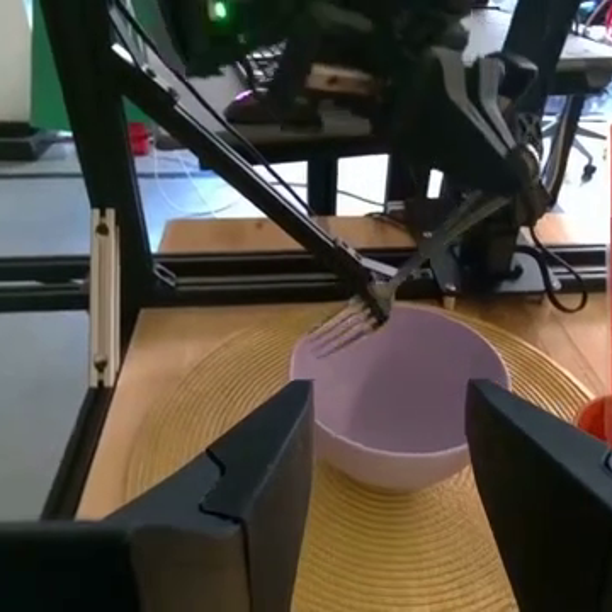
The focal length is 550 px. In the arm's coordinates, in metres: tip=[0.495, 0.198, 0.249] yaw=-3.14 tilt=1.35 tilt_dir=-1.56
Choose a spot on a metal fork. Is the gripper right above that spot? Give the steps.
Metal fork: at (352, 320)
Going straight down, the gripper lands: below the picture
Error right in the picture ≈ -0.011 m
Error up in the picture ≈ 0.262 m
Picture right, in the arm's axes = (cos(yaw), sin(yaw)) = (cos(-3.14), sin(-3.14)) = (-1.000, -0.002)
Picture up, in the arm's axes = (-sin(yaw), cos(yaw)) = (0.002, -1.000)
Move = error right · picture right + error up · picture up = -0.011 · (-1.000, -0.002) + 0.262 · (0.002, -1.000) = (0.012, -0.262) m
New position = tip + move = (0.495, 0.198) + (0.012, -0.262) = (0.507, -0.064) m
Length of the move = √(0.012² + (-0.262)²) = 0.262 m
Lined up (within 0.02 m)? 0.262 ≥ 0.02, so no
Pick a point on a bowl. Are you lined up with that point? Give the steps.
Bowl: at (395, 400)
Going straight down, the gripper lands: below the picture
Error right in the picture ≈ 0.021 m
Error up in the picture ≈ 0.239 m
Picture right, in the arm's axes = (cos(yaw), sin(yaw)) = (cos(-3.14), sin(-3.14)) = (-1.000, -0.002)
Picture up, in the arm's axes = (-sin(yaw), cos(yaw)) = (0.002, -1.000)
Move = error right · picture right + error up · picture up = 0.021 · (-1.000, -0.002) + 0.239 · (0.002, -1.000) = (-0.021, -0.239) m
New position = tip + move = (0.495, 0.198) + (-0.021, -0.239) = (0.474, -0.041) m
Length of the move = √((-0.021)² + (-0.239)²) = 0.240 m
Lined up (within 0.02 m)? 0.240 ≥ 0.02, so no
